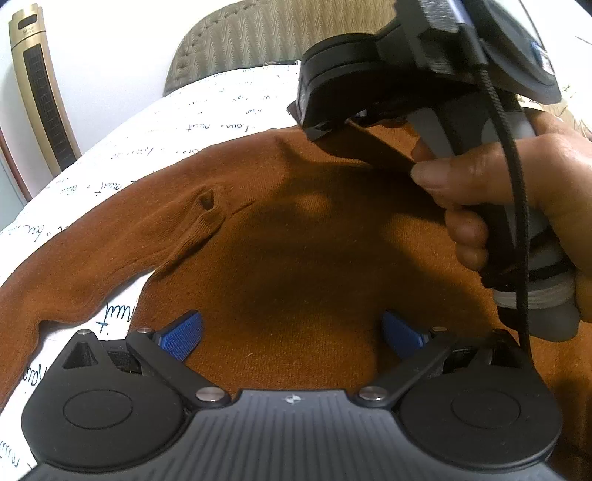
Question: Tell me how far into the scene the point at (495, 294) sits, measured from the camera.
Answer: Looks like 0.104 metres.

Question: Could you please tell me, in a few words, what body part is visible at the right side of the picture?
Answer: A person's hand

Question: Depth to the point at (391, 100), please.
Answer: Roughly 0.106 metres.

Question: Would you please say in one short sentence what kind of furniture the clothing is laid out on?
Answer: It is laid out on a bed.

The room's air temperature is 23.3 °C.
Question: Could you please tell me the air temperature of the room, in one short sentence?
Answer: The room's air temperature is 23.3 °C.

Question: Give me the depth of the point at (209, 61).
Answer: The depth is 0.902 metres.

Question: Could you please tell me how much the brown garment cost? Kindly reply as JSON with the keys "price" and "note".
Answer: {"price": null, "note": "Sorry, the price can't be told from the photo."}

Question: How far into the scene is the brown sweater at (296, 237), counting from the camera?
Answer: Estimated at 0.190 metres.

